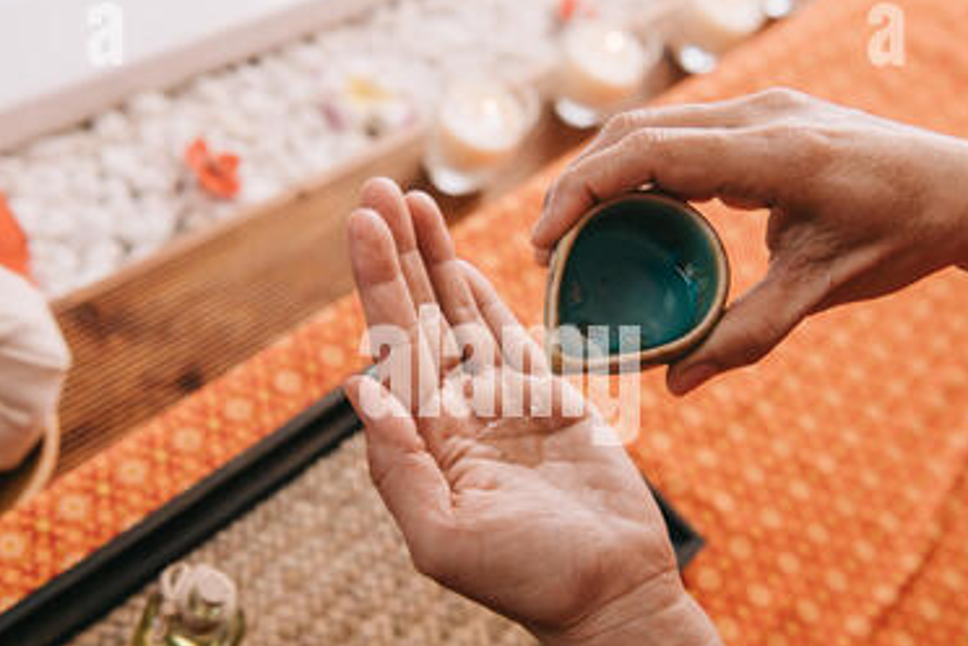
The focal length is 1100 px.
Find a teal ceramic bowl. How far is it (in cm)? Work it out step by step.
Position in the image: (633, 285)
Edge pixels: (550, 358), (706, 222)
Apparent size = sqrt((706 - 550)^2 + (358 - 222)^2) = 207 px
True size ≈ 8.7 cm
Distance from the camera = focal length * true size / apparent size = 1100 * 8.7 / 207 = 46.2 cm
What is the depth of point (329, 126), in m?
0.806
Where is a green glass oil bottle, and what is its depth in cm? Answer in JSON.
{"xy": [183, 642], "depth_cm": 48.7}
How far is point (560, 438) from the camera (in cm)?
49.2
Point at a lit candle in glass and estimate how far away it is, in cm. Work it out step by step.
Position in the image: (477, 134)
Edge pixels: (435, 186), (524, 89)
Apparent size = sqrt((524 - 435)^2 + (186 - 89)^2) = 132 px
True size ≈ 8.8 cm
Distance from the camera = focal length * true size / apparent size = 1100 * 8.8 / 132 = 73.3 cm
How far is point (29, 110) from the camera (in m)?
0.706
